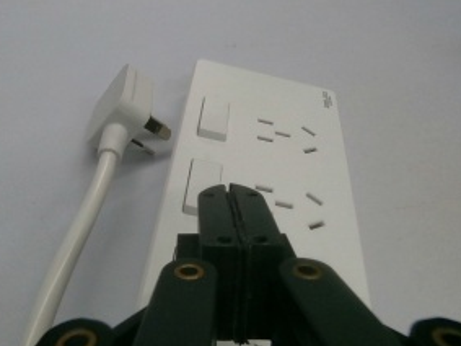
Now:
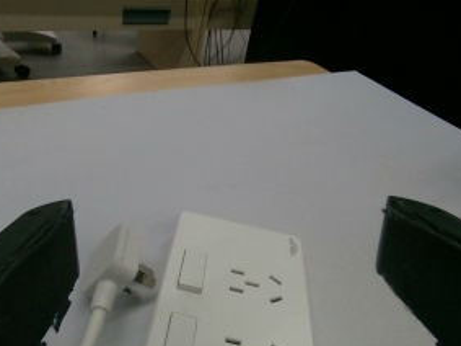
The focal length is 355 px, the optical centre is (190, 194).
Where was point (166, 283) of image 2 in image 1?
[184, 131]
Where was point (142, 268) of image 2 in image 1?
[154, 120]
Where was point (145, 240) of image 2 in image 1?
[155, 97]
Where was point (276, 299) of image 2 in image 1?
[310, 150]
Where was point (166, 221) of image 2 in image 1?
[178, 78]
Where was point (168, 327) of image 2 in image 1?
[189, 173]
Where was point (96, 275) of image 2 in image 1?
[102, 118]
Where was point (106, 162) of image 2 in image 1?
[104, 15]
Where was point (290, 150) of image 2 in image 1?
[317, 12]
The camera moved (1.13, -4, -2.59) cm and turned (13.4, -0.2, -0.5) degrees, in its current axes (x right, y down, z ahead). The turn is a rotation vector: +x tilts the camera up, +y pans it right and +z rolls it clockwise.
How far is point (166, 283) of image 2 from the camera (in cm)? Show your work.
Same point in image 1: (184, 131)
Lens distortion: small
With the camera's turn undone = (184, 131) rotated by (-13.4, 0.2, 0.5) degrees = (186, 215)
Shift in y = 215 - 283 = -68 px
Pixels from centre = 215 - 194 = 21 px
Depth = (focal length · move down - pixels from centre · move ahead) / shift = (355 · (-4) - 21 · (-2.59)) / (-68) = (-1420 - (-54.39)) / (-68) = -1365.61 / (-68) = 20.1 cm
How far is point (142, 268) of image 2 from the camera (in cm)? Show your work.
Same point in image 1: (154, 120)
Lens distortion: small
With the camera's turn undone = (154, 120) rotated by (-13.4, 0.2, 0.5) degrees = (156, 204)
Shift in y = 204 - 268 = -64 px
Pixels from centre = 204 - 194 = 10 px
Depth = (focal length · move down - pixels from centre · move ahead) / shift = (355 · (-4) - 10 · (-2.59)) / (-64) = (-1420 - (-25.9)) / (-64) = -1394.1 / (-64) = 21.8 cm
